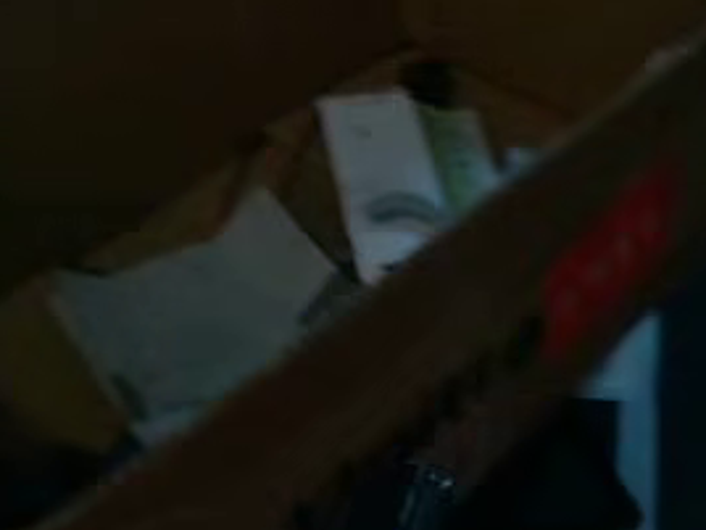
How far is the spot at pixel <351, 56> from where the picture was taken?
76.4 centimetres.
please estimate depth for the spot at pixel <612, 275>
50.0 centimetres.
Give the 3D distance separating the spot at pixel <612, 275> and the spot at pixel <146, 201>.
31.8 centimetres.
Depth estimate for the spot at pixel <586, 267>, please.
47.7 centimetres.
